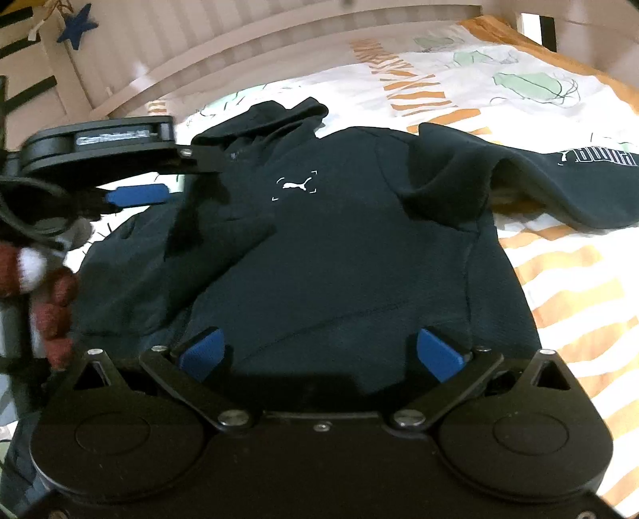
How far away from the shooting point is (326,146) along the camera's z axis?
0.333m

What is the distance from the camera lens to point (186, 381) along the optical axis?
6.9cm

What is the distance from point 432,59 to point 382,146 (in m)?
0.518

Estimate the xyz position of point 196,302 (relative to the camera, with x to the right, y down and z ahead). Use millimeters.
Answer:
(-101, 30, 221)

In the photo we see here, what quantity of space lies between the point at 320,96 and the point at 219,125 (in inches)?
8.15

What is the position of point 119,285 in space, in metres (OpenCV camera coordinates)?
(-0.218, 0.022, 0.266)

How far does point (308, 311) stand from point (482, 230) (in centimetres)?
13.1

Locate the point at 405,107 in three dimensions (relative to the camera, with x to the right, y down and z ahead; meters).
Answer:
(0.125, -0.241, 0.401)

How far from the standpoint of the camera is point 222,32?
845 mm

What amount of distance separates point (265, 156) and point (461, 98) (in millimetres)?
323

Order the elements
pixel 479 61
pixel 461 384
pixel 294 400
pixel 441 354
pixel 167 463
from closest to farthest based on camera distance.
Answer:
pixel 167 463
pixel 461 384
pixel 441 354
pixel 294 400
pixel 479 61

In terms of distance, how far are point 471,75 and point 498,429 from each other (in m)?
0.620

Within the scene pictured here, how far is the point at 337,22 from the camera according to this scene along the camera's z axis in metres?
0.833

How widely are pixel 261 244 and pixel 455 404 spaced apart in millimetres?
206

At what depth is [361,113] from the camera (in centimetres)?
42.4

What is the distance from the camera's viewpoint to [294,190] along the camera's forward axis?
0.958 ft

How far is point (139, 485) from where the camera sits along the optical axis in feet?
0.107

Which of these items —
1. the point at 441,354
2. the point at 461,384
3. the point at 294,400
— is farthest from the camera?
the point at 294,400

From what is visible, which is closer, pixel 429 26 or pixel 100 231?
pixel 100 231

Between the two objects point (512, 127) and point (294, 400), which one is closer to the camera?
point (294, 400)

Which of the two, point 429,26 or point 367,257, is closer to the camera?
point 367,257

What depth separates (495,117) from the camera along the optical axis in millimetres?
299

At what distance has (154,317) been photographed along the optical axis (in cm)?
22.0
